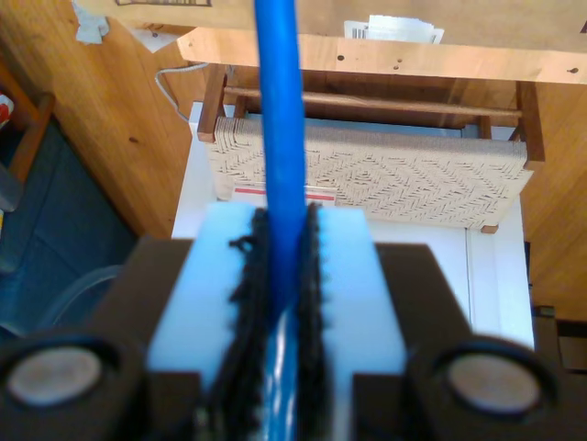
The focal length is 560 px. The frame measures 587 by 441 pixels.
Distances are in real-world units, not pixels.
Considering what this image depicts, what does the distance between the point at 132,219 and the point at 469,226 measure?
1705mm

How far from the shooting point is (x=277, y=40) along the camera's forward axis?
9.8cm

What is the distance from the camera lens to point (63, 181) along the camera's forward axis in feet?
7.106

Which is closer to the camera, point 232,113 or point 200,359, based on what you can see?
point 200,359

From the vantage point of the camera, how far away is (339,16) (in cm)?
44.7

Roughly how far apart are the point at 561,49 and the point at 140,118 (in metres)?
1.765

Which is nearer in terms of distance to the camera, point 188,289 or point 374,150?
point 188,289

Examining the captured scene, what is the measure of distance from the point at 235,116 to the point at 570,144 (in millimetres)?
1129

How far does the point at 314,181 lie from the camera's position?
1.579 meters

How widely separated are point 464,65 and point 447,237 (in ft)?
3.751

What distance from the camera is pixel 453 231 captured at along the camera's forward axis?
67.12 inches

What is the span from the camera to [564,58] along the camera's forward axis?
0.587 m

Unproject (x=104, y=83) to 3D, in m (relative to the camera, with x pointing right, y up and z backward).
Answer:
(-0.646, 0.446, -1.854)

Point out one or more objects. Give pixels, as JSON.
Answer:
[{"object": "cable", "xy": [278, 109]}]

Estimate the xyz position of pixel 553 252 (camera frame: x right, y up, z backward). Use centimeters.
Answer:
(114.3, -15.2, -254.0)

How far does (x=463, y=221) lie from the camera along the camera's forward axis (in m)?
1.656

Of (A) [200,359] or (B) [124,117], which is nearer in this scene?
(A) [200,359]

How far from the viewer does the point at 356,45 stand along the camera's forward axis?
1.951ft
